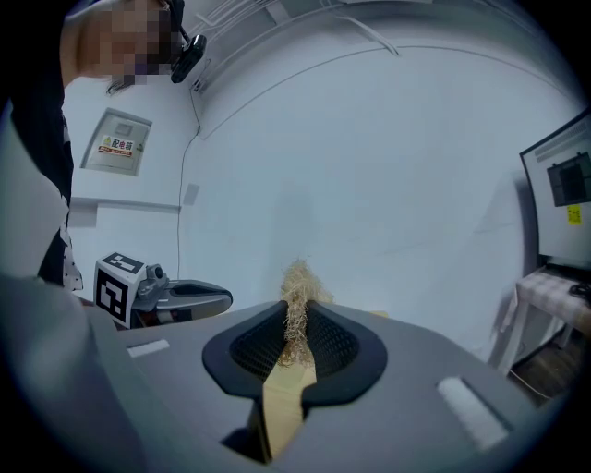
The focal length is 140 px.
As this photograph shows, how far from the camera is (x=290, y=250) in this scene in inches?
25.82

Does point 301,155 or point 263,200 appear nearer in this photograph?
point 301,155

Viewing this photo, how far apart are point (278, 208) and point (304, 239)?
0.21 m

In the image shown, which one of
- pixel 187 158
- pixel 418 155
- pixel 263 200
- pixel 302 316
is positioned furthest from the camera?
pixel 187 158

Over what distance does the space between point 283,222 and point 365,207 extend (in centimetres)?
36.9

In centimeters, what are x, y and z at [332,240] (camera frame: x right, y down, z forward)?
(14.6, 2.8, 56.9)

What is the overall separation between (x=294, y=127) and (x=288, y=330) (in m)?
0.84

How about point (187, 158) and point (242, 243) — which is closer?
point (242, 243)

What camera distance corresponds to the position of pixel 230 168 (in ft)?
2.78

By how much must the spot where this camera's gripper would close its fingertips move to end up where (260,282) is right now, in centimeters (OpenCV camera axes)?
(-19.6, 21.3, 62.7)

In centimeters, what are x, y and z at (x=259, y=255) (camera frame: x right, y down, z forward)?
(-20.3, 11.6, 73.5)

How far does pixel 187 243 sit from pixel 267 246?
86.6 centimetres

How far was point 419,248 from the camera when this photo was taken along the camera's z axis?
41.8 centimetres

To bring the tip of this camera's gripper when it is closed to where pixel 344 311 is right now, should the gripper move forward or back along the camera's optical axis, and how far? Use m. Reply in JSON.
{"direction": "back", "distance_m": 0.023}

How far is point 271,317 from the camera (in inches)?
3.22

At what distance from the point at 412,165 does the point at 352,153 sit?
0.25 m

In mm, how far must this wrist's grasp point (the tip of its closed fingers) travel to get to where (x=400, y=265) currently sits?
526

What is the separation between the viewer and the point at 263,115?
28.84 inches

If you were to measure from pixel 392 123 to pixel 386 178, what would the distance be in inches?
10.66

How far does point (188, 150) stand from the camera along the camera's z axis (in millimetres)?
1008

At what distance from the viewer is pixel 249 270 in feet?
2.52

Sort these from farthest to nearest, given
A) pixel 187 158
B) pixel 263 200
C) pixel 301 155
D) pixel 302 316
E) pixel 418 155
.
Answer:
1. pixel 187 158
2. pixel 263 200
3. pixel 301 155
4. pixel 418 155
5. pixel 302 316

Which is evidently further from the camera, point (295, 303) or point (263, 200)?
point (263, 200)

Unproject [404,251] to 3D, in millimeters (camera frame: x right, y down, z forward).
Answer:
(395, 67, 446)

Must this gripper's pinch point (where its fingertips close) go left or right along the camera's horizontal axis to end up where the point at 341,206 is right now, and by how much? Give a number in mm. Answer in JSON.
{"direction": "right", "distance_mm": 185}

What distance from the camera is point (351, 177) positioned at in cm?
53.1

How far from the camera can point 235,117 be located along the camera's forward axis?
853mm
